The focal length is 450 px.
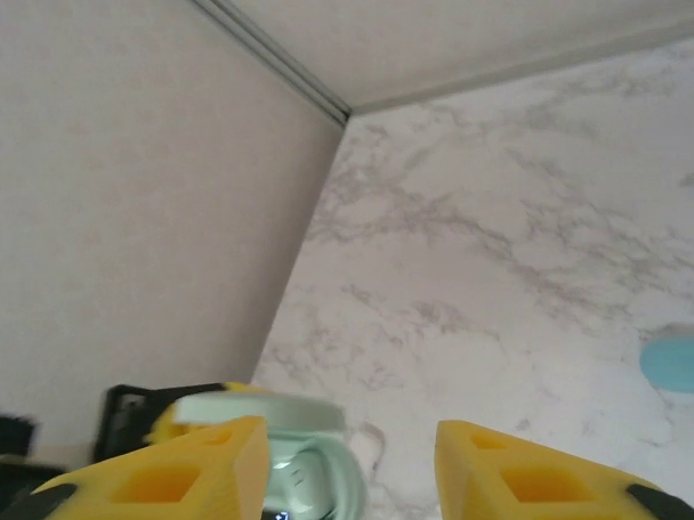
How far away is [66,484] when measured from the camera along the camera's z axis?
64mm

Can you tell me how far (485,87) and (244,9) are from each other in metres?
0.404

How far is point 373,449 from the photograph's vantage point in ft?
1.764

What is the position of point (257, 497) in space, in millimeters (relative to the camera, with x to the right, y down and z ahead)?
(-17, 46, 86)

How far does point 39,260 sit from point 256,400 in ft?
1.962

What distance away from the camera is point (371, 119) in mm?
813

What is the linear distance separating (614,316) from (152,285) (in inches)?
24.42

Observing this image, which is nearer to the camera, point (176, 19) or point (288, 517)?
point (288, 517)

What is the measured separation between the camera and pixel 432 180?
646 millimetres

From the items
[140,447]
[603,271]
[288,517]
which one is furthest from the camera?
[603,271]

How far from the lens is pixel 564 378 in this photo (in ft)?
1.382

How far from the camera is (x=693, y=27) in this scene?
47.1 cm

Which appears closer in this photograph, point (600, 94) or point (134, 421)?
point (134, 421)

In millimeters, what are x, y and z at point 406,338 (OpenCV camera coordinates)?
(76, 99, 569)

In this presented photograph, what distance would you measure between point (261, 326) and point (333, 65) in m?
0.489

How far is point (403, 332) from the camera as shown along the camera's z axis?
1.888 ft

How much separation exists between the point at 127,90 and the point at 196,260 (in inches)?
10.74

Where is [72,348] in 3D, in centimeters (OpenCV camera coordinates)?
(-38.5, 12.4, 62.7)

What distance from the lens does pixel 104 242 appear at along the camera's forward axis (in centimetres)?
64.6

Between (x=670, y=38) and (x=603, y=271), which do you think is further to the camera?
(x=670, y=38)

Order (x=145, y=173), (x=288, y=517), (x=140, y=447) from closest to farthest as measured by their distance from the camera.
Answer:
(x=288, y=517), (x=140, y=447), (x=145, y=173)

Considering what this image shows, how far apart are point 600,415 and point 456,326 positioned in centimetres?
17.7

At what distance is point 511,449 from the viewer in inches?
2.90
